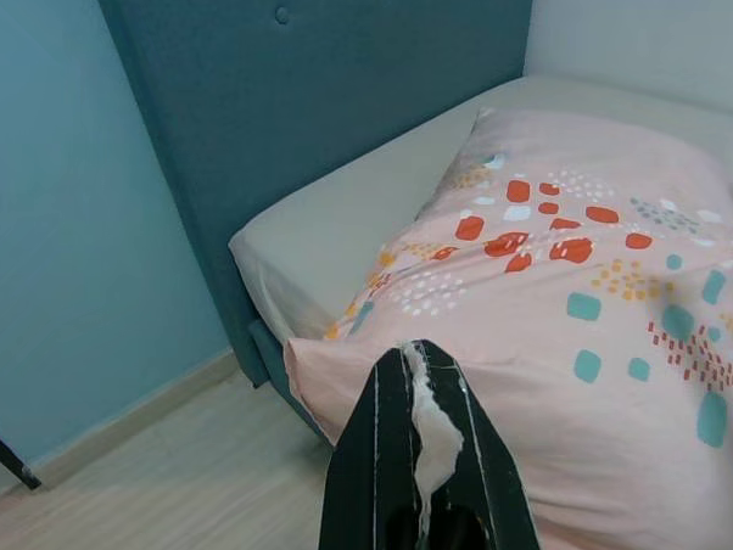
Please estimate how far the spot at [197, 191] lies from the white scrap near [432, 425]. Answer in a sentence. They're about 77.2 centimetres apart.
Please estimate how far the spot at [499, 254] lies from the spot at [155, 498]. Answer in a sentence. They're about 83.4 centimetres apart.
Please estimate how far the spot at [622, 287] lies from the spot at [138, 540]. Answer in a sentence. They're about 90.4 centimetres apart.
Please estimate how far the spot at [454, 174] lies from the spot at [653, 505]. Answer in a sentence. They're about 40.2 centimetres apart.
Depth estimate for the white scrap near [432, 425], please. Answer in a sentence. It's roughly 7.6 centimetres from the lens.
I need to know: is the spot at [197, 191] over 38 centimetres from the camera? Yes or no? Yes
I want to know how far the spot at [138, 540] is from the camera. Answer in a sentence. I'd estimate 87.4 centimetres.
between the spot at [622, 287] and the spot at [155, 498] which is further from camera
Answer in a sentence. The spot at [155, 498], it's more distant.
